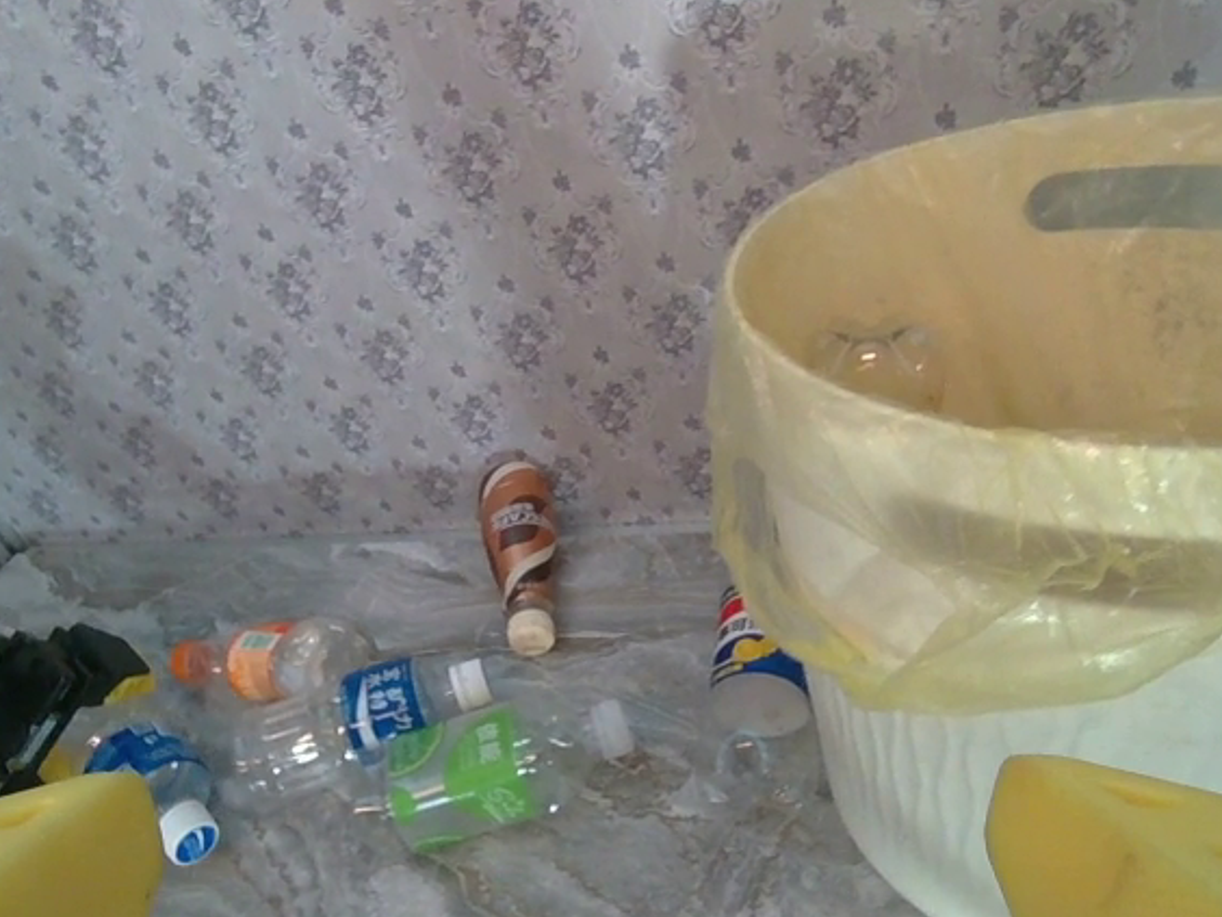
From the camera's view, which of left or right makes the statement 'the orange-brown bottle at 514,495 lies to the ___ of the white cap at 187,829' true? Right.
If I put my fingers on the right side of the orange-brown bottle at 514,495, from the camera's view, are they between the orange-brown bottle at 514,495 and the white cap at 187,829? No.
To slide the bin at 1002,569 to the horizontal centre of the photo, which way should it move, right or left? Left.
